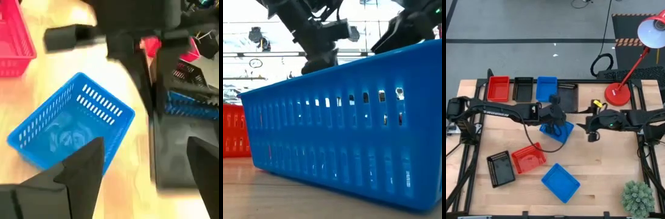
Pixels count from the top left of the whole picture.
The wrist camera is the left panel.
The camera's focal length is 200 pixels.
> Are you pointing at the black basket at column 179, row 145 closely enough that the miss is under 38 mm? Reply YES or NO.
NO
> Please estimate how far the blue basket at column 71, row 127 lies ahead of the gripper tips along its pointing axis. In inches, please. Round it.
7 in
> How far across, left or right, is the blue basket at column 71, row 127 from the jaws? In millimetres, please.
left 100 mm
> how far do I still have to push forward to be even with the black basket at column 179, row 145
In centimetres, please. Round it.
11 cm
